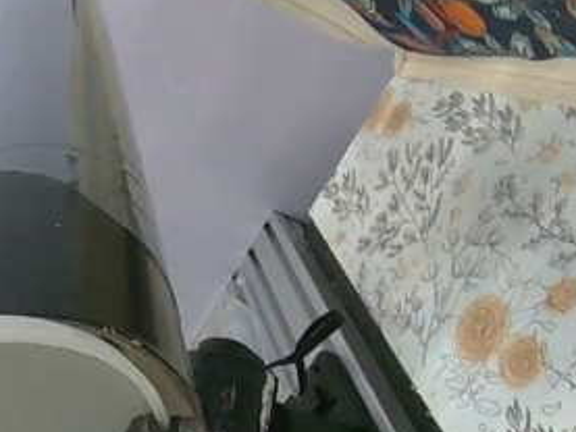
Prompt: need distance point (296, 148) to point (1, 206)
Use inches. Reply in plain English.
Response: The distance of point (296, 148) from point (1, 206) is about 23 inches.

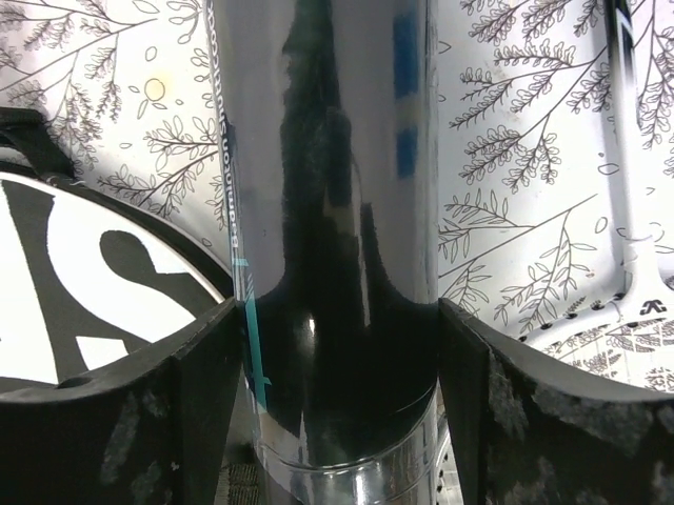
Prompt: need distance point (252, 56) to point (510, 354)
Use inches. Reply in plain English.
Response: The distance of point (252, 56) from point (510, 354) is about 3 inches.

